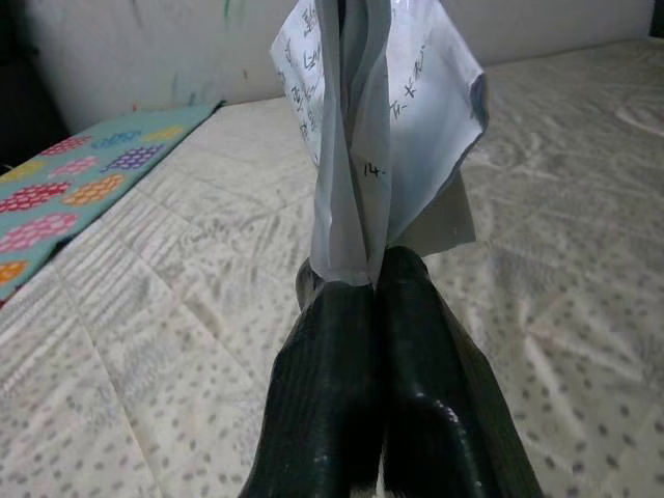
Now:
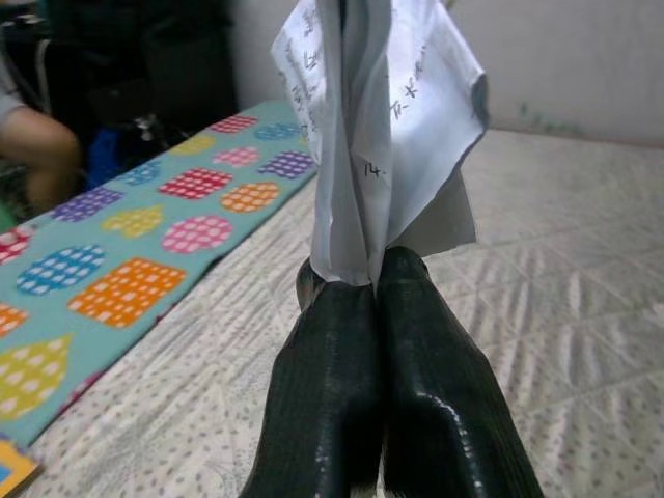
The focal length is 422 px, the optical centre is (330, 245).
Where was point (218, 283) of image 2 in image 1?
[69, 259]
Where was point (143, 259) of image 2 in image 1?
out of view
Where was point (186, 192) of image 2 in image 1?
[19, 206]
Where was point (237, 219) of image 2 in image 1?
[82, 209]
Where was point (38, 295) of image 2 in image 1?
out of view
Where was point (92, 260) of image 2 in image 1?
out of view
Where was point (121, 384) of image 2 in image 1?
out of view
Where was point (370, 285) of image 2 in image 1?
on the gripper
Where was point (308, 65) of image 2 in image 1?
moved
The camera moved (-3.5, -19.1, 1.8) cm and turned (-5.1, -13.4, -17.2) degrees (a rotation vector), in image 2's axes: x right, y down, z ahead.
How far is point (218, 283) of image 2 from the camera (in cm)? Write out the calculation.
Same point in image 1: (69, 259)
Lens distortion: small
With the camera's turn undone = (69, 259) rotated by (5.1, 13.4, 17.2) degrees = (199, 166)
Parallax in y = 166 - 283 = -117 px
Pixels from centre = 166 - 245 = -79 px
Depth = (focal length · move down - pixels from centre · move ahead) / parallax = (422 · (-19.1) - (-79) · 1.8) / (-117) = (-8060.2 - (-142.2)) / (-117) = -7918 / (-117) = 67.7 cm
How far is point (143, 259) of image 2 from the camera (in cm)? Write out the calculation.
Same point in image 1: out of view, so can't triangulate
Depth ≈ 72.7 cm
